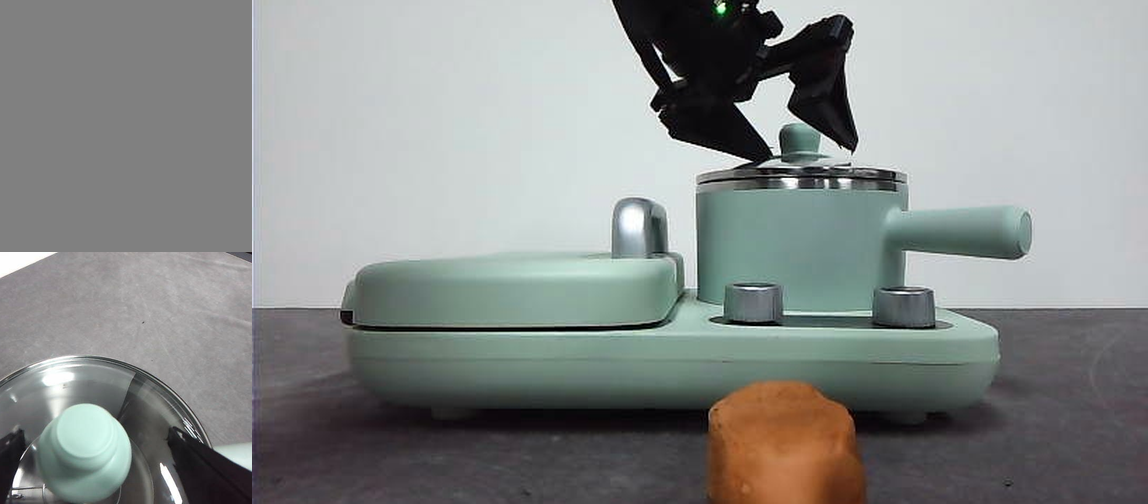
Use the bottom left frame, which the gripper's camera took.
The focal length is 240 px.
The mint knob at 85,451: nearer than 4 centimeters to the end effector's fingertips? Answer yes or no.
Yes
